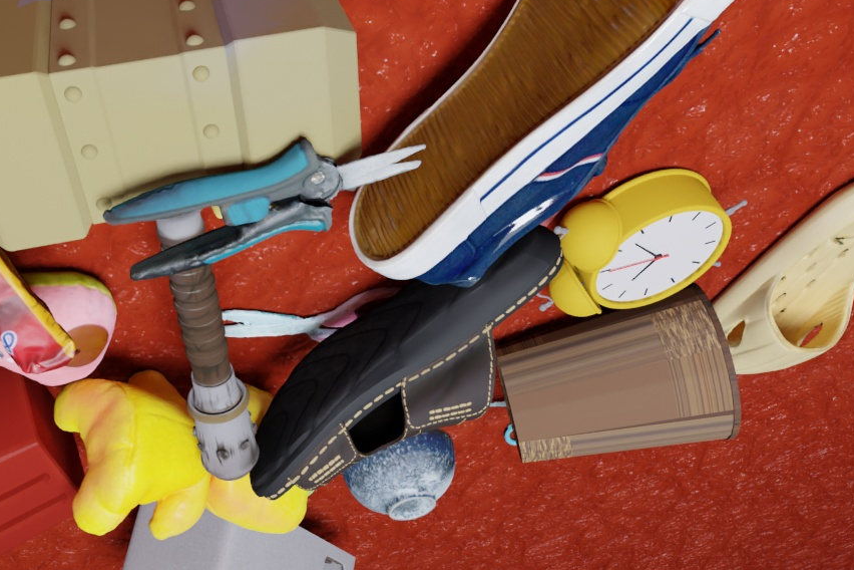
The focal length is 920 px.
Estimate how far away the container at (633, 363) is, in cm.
76.4
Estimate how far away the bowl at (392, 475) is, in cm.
89.9
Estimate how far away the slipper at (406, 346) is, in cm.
62.9
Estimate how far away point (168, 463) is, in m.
0.638
